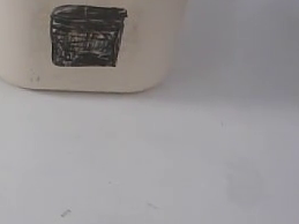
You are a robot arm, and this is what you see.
(1) i need the depth for the spot at <121, 65>
(Unit: cm)
Solution: ~41.6 centimetres.
(2) Estimate the camera's range to the spot at <167, 15>. (Unit: cm)
Solution: ~39.8 centimetres.
(3) Give me the direct distance from the spot at <167, 15> to the spot at <121, 65>. (Unit: cm)
Solution: ~4.9 centimetres.
(4) Need to know the nearer one: the spot at <279, 102> or the spot at <251, 31>.
Solution: The spot at <279, 102>.
(5) Tell me if the spot at <228, 60> is nearer to the camera than 80 centimetres. Reply YES or NO.
Solution: YES.
(6) If I'm looking through this camera, how far away is the spot at <177, 65>? (Unit: cm)
Solution: ~49.0 centimetres.
